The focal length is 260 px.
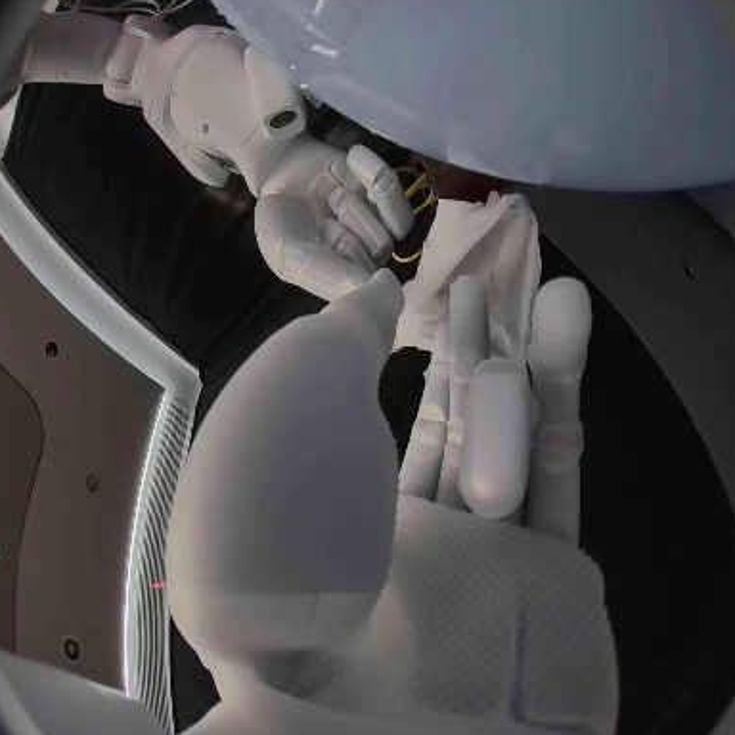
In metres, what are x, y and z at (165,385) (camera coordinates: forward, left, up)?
(1.182, 1.114, -0.068)

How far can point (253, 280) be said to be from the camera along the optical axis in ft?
3.892

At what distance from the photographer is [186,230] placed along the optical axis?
905 millimetres

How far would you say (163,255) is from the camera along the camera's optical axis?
0.934 m

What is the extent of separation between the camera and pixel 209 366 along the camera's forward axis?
4.632 ft

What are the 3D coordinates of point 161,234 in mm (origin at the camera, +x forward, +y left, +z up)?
(869, 890, 467)

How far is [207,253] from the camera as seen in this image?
1.012 meters

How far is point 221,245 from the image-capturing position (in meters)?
1.014

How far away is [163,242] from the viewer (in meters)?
0.894

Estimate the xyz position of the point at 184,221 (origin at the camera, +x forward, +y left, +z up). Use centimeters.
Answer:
(87.5, 76.8, 49.6)

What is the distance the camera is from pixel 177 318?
3.890 feet

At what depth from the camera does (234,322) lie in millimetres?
1307
